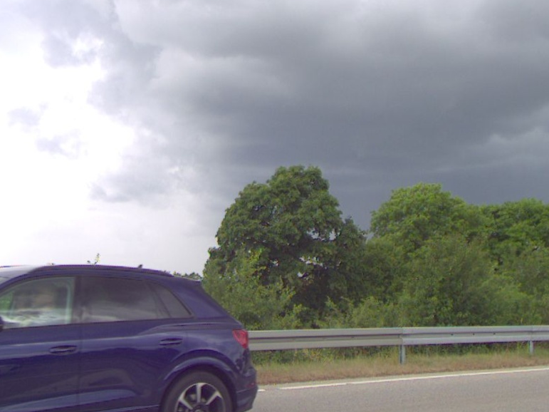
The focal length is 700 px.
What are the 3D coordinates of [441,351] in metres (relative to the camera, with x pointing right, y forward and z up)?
(3.18, 13.96, -2.74)

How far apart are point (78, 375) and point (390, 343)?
8.92m

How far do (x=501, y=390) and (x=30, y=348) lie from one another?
730cm

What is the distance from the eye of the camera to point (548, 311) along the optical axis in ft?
62.9

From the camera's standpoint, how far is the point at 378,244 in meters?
46.4

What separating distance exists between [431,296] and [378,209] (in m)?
34.7

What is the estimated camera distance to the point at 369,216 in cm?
5144

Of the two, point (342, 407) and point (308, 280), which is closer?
point (342, 407)

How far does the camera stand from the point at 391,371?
38.0ft

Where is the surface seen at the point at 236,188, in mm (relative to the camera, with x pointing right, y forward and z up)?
(-2296, 41293, 948)

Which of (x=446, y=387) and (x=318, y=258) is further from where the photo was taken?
(x=318, y=258)

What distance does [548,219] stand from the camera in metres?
57.5

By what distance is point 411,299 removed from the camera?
17.5 metres

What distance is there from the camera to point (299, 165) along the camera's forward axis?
4381 cm

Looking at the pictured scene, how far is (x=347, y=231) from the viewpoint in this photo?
41.6 m

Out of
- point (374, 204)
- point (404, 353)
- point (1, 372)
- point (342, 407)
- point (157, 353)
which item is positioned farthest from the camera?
point (374, 204)

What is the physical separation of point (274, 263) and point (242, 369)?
113ft

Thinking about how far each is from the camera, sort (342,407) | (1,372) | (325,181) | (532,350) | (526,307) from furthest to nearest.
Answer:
(325,181)
(526,307)
(532,350)
(342,407)
(1,372)

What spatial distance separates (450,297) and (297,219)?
23.0 meters

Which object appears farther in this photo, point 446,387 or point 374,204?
point 374,204

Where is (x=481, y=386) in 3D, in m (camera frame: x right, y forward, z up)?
(2.93, 10.38, -2.51)

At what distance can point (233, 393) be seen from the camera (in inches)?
241

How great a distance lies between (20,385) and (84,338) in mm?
602
